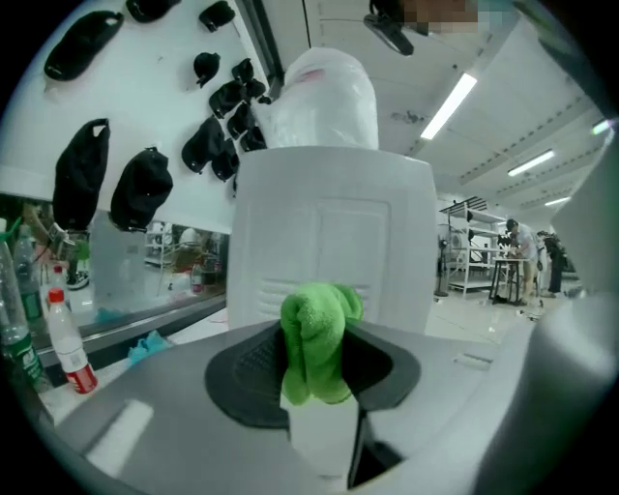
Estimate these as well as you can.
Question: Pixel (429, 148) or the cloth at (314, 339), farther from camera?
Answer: pixel (429, 148)

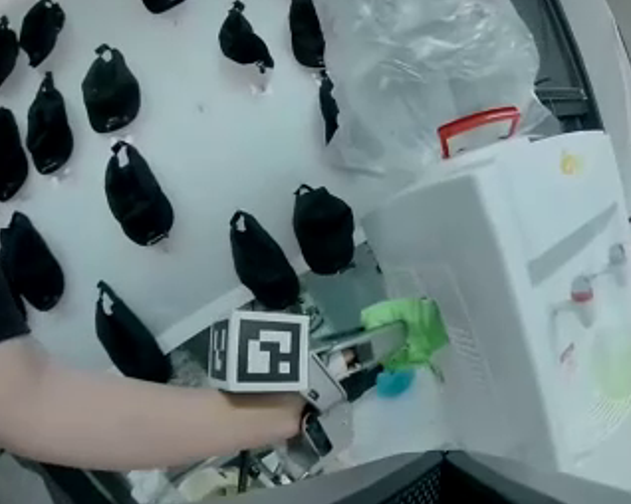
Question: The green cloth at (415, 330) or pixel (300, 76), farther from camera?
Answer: pixel (300, 76)

